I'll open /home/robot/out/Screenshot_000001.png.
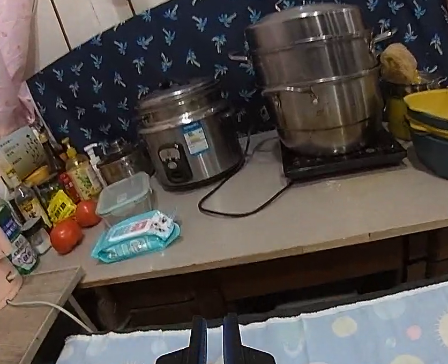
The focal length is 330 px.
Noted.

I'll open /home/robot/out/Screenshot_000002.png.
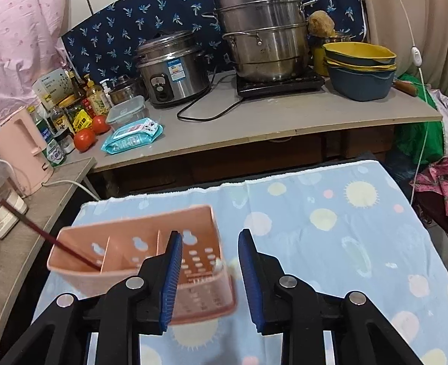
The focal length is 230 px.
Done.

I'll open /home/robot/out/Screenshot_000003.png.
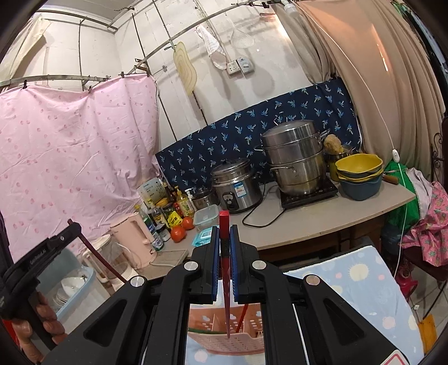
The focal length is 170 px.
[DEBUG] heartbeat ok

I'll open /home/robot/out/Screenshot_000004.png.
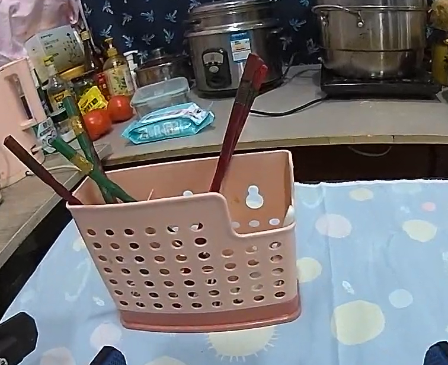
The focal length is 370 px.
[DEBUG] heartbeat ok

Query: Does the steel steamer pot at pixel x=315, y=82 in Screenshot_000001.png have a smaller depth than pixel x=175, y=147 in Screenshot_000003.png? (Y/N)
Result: Y
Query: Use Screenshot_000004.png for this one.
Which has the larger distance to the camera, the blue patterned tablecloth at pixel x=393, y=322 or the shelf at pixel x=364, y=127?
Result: shelf
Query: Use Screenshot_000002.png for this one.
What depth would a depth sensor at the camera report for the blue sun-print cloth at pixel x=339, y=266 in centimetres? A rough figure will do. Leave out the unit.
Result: 28
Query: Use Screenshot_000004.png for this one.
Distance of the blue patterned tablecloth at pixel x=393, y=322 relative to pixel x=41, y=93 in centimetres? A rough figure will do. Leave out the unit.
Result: 97
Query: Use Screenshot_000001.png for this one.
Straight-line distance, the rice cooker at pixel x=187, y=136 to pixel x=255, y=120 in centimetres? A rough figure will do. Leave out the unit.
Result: 37
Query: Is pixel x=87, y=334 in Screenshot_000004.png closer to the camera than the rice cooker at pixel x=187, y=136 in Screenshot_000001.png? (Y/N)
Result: Y
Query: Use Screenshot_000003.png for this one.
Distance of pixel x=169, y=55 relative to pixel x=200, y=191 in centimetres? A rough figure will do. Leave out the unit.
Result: 115
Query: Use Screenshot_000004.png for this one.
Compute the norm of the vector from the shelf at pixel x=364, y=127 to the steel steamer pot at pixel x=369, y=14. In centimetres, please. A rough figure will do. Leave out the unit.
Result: 28
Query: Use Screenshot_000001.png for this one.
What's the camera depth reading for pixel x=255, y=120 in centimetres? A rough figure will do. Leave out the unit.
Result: 111
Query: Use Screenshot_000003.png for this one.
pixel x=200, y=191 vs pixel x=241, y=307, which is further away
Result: pixel x=200, y=191
